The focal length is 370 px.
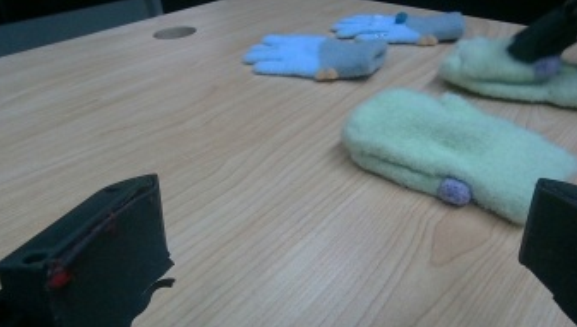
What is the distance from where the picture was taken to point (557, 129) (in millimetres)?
235

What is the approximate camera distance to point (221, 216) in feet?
0.612

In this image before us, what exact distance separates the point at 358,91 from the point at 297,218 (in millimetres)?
148

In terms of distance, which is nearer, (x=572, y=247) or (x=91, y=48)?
(x=572, y=247)

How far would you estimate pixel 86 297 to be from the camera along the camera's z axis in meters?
0.066

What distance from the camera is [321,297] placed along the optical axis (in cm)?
14.5

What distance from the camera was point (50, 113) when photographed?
0.969 ft

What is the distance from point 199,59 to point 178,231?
238mm

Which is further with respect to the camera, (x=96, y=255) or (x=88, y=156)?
(x=88, y=156)

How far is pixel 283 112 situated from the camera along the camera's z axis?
0.894 feet

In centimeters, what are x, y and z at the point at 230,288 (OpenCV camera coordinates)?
(-2.4, 5.1, 15.1)

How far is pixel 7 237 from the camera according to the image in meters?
0.185

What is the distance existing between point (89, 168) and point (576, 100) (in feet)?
1.065

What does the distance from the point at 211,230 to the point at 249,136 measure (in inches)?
3.39

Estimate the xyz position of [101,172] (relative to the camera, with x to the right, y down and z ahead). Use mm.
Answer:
(-111, 5, 226)

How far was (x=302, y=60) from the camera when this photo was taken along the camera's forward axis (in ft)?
1.082

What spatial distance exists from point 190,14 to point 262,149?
0.363 meters

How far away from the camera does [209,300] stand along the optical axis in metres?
0.148

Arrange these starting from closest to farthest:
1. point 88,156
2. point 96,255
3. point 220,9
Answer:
point 96,255 → point 88,156 → point 220,9

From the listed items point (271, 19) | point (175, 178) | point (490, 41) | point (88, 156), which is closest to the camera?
point (175, 178)

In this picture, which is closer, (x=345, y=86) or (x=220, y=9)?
(x=345, y=86)

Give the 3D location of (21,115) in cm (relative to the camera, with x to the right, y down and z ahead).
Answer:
(-20.3, -3.6, 29.5)

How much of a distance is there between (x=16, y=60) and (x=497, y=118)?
0.454 metres
